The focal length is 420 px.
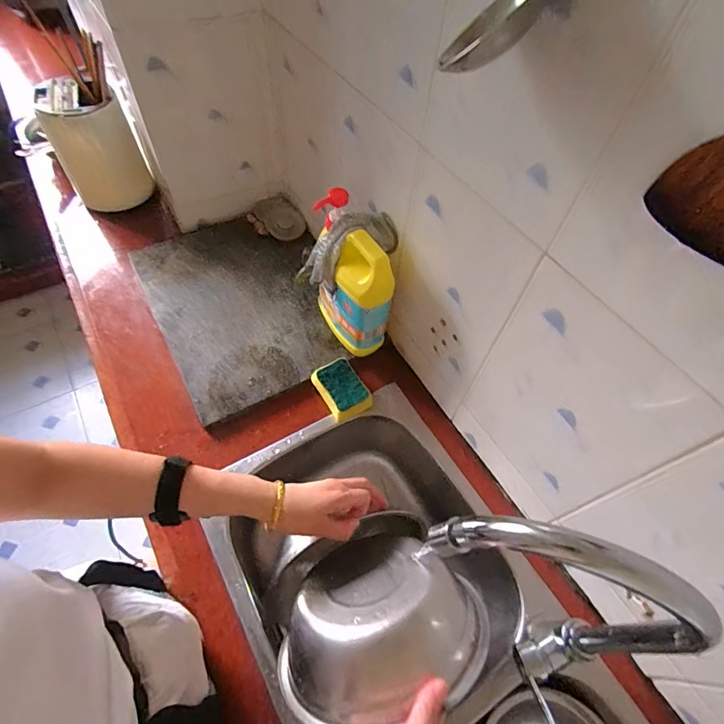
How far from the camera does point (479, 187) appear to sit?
44.7 centimetres

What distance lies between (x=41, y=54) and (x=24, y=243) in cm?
66.3

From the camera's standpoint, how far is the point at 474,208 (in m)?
0.475

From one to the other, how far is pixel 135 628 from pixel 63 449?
18.1 cm

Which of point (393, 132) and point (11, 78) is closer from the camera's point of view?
point (393, 132)

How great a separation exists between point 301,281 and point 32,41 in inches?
47.68

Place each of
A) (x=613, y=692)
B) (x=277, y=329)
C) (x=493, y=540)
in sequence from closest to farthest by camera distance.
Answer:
(x=493, y=540)
(x=613, y=692)
(x=277, y=329)

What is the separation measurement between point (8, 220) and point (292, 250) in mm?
1355

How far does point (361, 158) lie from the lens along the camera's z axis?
62.0cm

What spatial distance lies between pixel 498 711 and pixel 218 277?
79.8cm

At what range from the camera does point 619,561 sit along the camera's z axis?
0.279m

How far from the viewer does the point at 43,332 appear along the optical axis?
161.1 centimetres

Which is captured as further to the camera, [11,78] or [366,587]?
[11,78]

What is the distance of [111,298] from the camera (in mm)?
779

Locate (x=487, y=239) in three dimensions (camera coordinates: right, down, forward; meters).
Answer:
(0.143, -0.141, 0.477)

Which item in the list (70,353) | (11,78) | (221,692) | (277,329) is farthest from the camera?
(70,353)

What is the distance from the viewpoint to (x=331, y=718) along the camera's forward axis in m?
0.378

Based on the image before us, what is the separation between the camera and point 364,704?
38.0 centimetres

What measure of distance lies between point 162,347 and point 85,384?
108.9 centimetres

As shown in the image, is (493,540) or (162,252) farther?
(162,252)

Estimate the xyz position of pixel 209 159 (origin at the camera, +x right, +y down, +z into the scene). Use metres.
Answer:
(-0.305, -0.404, 0.833)

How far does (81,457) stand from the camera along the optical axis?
372 mm

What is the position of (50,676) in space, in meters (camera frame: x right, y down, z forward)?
(-0.173, 0.175, 0.232)
